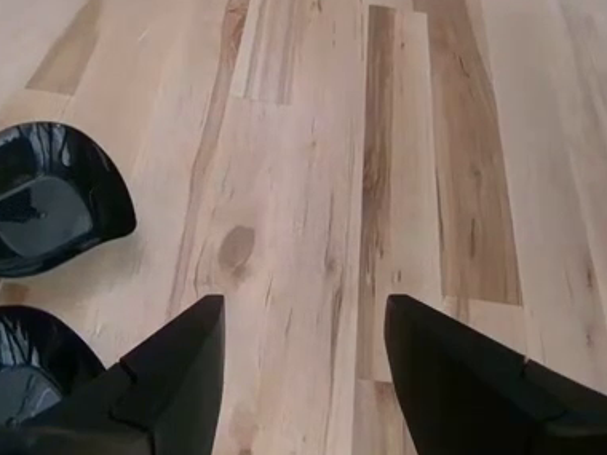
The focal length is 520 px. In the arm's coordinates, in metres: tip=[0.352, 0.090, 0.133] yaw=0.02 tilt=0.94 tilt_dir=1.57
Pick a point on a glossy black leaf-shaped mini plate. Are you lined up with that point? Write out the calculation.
Glossy black leaf-shaped mini plate: at (27, 195)
Spot straight below the gripper: (278, 445)
Error right in the image ≈ -0.134 m
Error up in the image ≈ 0.122 m
Image right, in the arm's axes = (cos(yaw), sin(yaw)) = (cos(0.02), sin(0.02)) = (1.000, 0.020)
Image up, in the arm's axes = (-sin(yaw), cos(yaw)) = (-0.020, 1.000)
Move = error right * image right + error up * image up = -0.134 * (1.000, 0.020) + 0.122 * (-0.020, 1.000) = (-0.136, 0.119) m
New position = tip + move = (0.352, 0.090) + (-0.136, 0.119) = (0.216, 0.209) m
Length of the move = sqrt((-0.136)^2 + 0.119^2) = 0.181 m
Lined up (within 0.02 m)? 0.181 >= 0.02, so no
